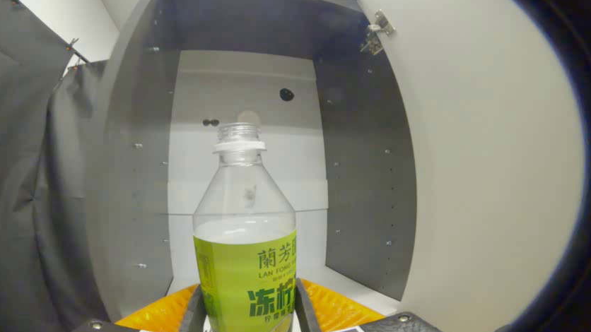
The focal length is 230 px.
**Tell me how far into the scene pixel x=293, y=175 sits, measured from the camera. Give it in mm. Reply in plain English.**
It's about 519 millimetres away.

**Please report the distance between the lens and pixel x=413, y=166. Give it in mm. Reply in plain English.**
Its depth is about 293 millimetres.

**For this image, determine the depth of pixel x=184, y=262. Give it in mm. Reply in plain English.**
I'd estimate 400 millimetres.

